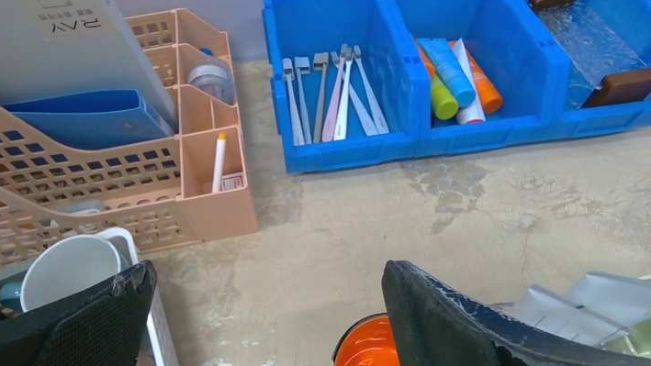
Query: Quick one: lateral offset from the jaws to the toothbrush at (x=379, y=120)? Answer in a sentence.
Result: Compared with the fingertips, the toothbrush at (x=379, y=120) sits off to the side by 115 mm right.
Query: Where is the mug at (x=82, y=259) left-right relative to the gripper fingers, and how far? Answer in a sentence.
Result: The arm's lateral step to align the jaws with the mug at (x=82, y=259) is 182 mm left.
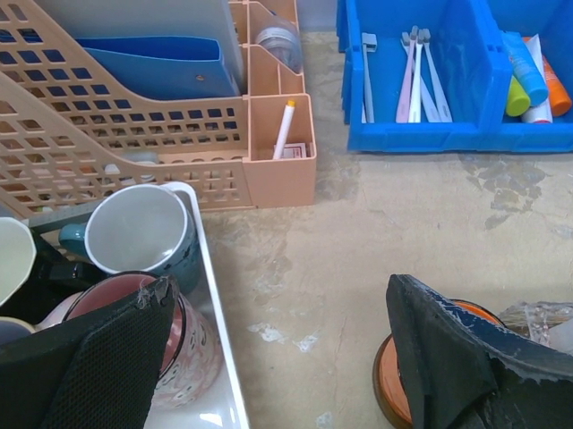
Query: Quick one: lateral offset from the jaws to the mug at (x=137, y=237)? Answer in a sentence.
Result: Compared with the fingertips, the mug at (x=137, y=237) sits off to the side by 146 mm left.
Query: Where is the white toothbrush at (x=442, y=106) left-right relative to the gripper fingers, and how far? Answer in a sentence.
Result: The arm's lateral step to align the jaws with the white toothbrush at (x=442, y=106) is 179 mm right.
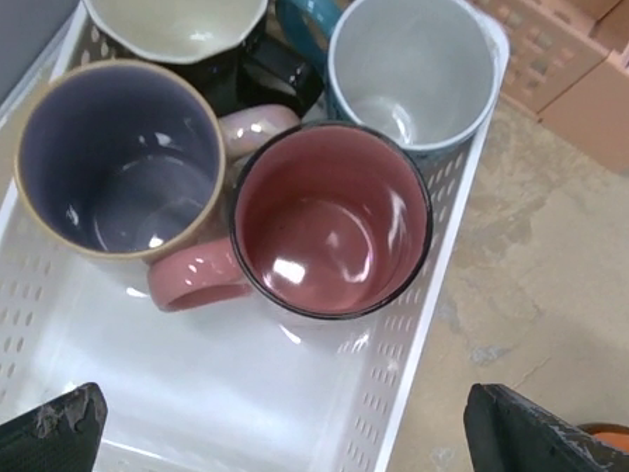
Query: Quick one: lateral offset from the jaws to the white basket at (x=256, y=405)? Answer in a sentence.
Result: Compared with the fingertips, the white basket sits off to the side by 36 mm left.
Query: Where is the mug at (x=326, y=246) left-right relative to the gripper fingers, and how far? Answer in a sentence.
Result: The arm's lateral step to align the jaws with the mug at (x=326, y=246) is 6 mm right.
